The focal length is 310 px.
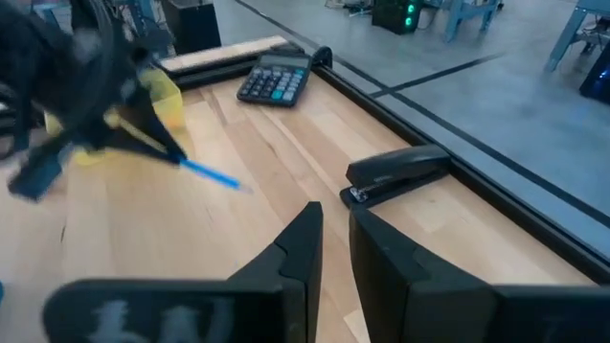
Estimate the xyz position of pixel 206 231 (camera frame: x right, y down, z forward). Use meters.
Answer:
(-0.121, 0.073, 0.379)

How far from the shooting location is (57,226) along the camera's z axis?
0.383 metres

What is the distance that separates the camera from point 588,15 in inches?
103.98

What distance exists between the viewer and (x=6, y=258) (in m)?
0.347

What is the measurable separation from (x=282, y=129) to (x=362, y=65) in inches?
101.14

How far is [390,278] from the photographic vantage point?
2.79 inches

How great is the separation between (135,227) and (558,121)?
273.7cm

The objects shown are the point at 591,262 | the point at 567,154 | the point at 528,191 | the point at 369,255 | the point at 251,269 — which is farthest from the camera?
the point at 567,154

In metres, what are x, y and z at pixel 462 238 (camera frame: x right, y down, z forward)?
(0.191, 0.081, 0.375)

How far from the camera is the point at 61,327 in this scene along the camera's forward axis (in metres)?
0.035

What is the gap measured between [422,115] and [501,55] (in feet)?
5.169

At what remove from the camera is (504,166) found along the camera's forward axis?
1815 millimetres

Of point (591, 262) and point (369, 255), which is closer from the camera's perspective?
point (369, 255)

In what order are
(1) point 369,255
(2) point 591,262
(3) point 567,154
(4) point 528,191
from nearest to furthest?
(1) point 369,255 → (2) point 591,262 → (4) point 528,191 → (3) point 567,154

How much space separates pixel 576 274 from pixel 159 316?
446mm

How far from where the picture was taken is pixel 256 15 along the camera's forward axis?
159.42 inches

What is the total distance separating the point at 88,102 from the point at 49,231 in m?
0.240

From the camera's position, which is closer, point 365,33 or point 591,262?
point 591,262

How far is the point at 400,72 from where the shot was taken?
2.763 meters

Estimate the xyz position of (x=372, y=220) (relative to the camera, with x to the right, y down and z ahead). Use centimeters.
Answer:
(2.0, 1.5, 9.2)

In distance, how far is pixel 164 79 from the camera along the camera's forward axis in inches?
21.44

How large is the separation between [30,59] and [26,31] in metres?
0.020

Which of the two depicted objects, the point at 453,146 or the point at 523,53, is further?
the point at 523,53
